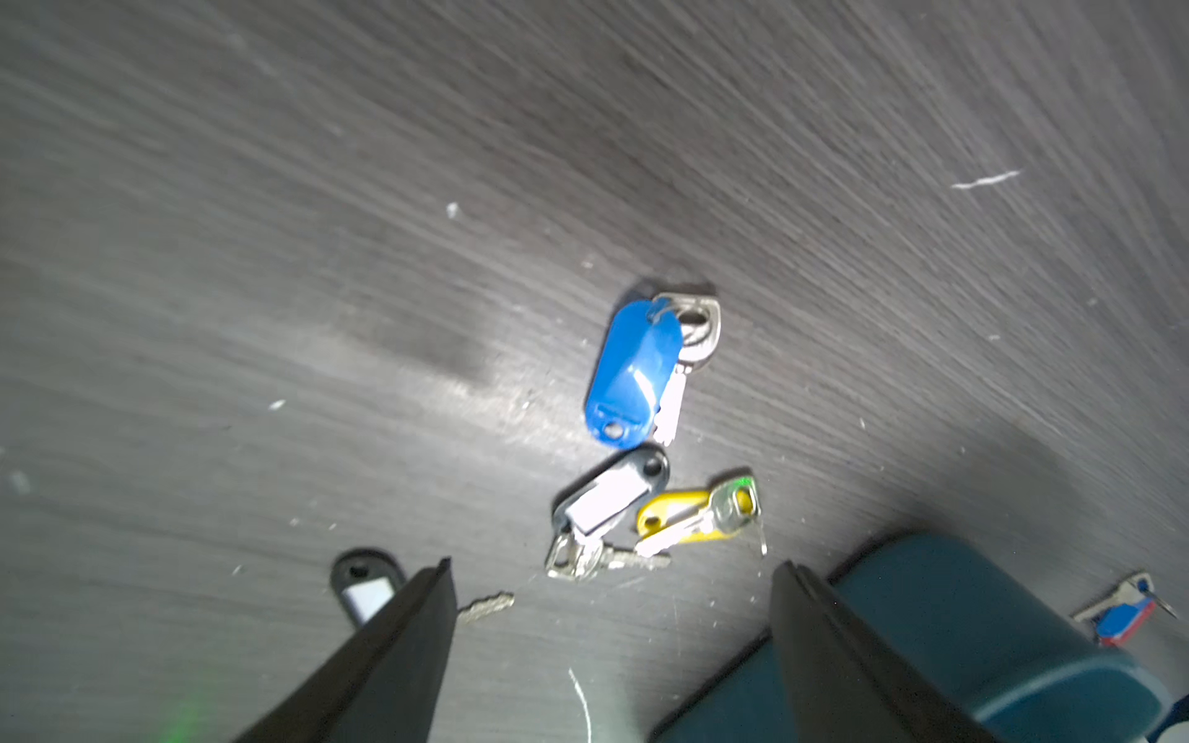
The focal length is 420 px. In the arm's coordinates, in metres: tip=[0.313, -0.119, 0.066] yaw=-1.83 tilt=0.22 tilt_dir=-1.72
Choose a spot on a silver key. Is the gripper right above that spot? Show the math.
Silver key: pixel (732, 509)
Spot straight below the gripper: (568, 445)
Offset right in the picture ≈ 0.065 m
Offset up in the picture ≈ -0.037 m
Picture right, in the arm's axes = (cos(yaw), sin(yaw)) = (cos(-1.83), sin(-1.83)) = (-0.256, -0.967)
Picture up, in the arm's axes = (-sin(yaw), cos(yaw)) = (0.967, -0.256)
Move = offset right × picture right + offset up × picture up = 0.065 × (-0.256, -0.967) + (-0.037) × (0.967, -0.256) = (-0.052, -0.053) m
Goal = tip + move = (0.313, -0.119) + (-0.052, -0.053) = (0.261, -0.172) m
Length of the move = √((-0.052)² + (-0.053)²) = 0.074 m
Lined up (within 0.02 m)? 0.074 ≥ 0.02, so no
